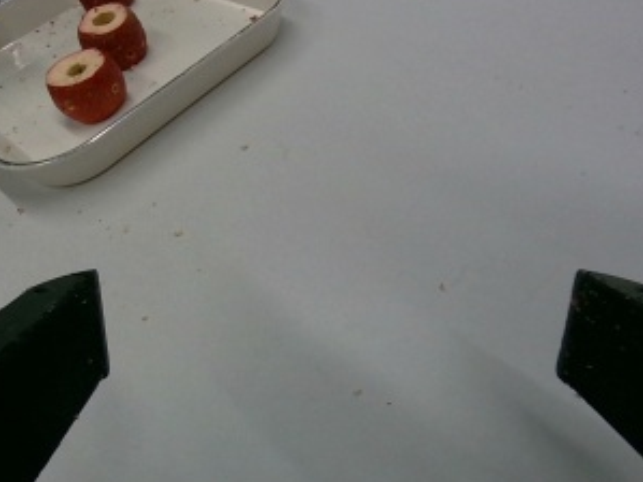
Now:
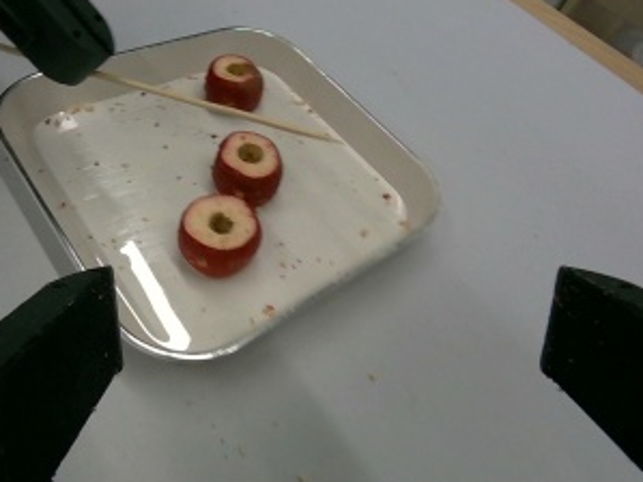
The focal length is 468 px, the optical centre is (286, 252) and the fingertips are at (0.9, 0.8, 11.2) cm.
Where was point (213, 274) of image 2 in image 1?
[91, 119]
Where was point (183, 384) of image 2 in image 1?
[74, 200]
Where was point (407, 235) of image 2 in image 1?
[252, 23]
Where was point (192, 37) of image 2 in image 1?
out of view
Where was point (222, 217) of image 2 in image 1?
[77, 65]
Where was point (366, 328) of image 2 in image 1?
[237, 115]
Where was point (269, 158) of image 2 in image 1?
[120, 14]
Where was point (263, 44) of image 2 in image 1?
out of view
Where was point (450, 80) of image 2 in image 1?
out of view
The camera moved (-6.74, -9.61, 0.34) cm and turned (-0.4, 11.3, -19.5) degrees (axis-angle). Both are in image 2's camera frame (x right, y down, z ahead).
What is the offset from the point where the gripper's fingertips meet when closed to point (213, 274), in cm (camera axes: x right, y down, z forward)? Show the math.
Same point in image 1: (91, 119)
Lens distortion: small
With the camera's turn undone = (91, 119) rotated by (0.4, -11.3, 19.5) degrees = (38, 22)
Parallax in y = 22 - 274 = -252 px
Pixels from centre = 22 - 252 = -230 px
Depth = (focal length * move down - pixels from centre * move ahead) / parallax = (468 * (-9.61) - (-230) * 0.34) / (-252) = (-4497.48 - (-78.2)) / (-252) = -4419.28 / (-252) = 17.5 cm
Right of the camera = (x - centre x) * depth / focal length = (213 - 286) * 17.5 / 468 = -2.7 cm
Down from the camera = (y - centre y) * depth / focal length = (274 - 252) * 17.5 / 468 = 0.8 cm
Offset = (right, down, depth) - fingertips = (-2.7, 0.8, 17.5) - (0.9, 0.8, 11.2) = (-3.6, 0.0, 6.3) cm
If I closed now, would that point be between the fingertips? no
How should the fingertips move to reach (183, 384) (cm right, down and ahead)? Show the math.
Same point in image 1: (74, 200)
Lens distortion: small
With the camera's turn undone = (74, 200) rotated by (0.4, -11.3, 19.5) degrees = (-13, 98)
Parallax in y = 98 - 384 = -286 px
Pixels from centre = 98 - 252 = -154 px
Depth = (focal length * move down - pixels from centre * move ahead) / parallax = (468 * (-9.61) - (-154) * 0.34) / (-286) = (-4497.48 - (-52.36)) / (-286) = -4445.12 / (-286) = 15.5 cm
Right of the camera = (x - centre x) * depth / focal length = (183 - 286) * 15.5 / 468 = -3.4 cm
Down from the camera = (y - centre y) * depth / focal length = (384 - 252) * 15.5 / 468 = 4.4 cm
Offset = (right, down, depth) - fingertips = (-3.4, 4.4, 15.5) - (0.9, 0.8, 11.2) = (-4.3, 3.6, 4.3) cm
If I closed now, would that point be between the fingertips? no
